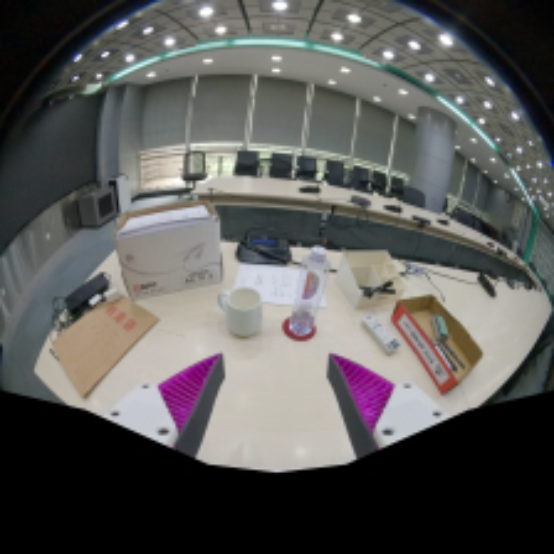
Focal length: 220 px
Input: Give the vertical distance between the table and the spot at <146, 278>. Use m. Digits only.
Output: 0.075
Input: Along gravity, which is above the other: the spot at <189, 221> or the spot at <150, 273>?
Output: spot at <189, 221>
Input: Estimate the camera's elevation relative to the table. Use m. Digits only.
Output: 0.430
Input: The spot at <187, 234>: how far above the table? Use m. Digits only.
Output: 0.188
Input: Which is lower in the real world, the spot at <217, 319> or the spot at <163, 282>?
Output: spot at <217, 319>
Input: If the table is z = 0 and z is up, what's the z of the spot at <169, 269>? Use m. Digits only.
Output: 0.089
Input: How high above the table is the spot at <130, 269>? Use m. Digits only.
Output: 0.114
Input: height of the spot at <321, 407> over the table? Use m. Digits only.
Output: 0.000
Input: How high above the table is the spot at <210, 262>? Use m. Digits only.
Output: 0.085
